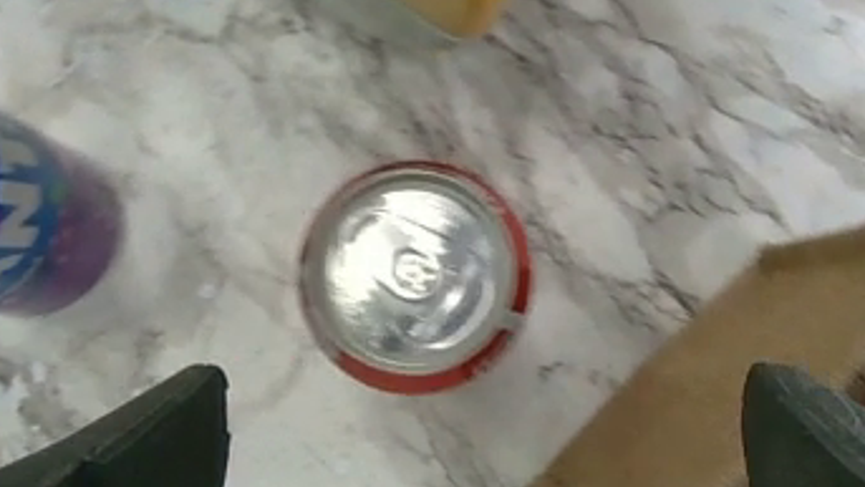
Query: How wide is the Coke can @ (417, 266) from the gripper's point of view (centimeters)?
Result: about 6.1 centimeters
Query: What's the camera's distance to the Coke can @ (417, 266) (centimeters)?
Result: about 26.1 centimeters
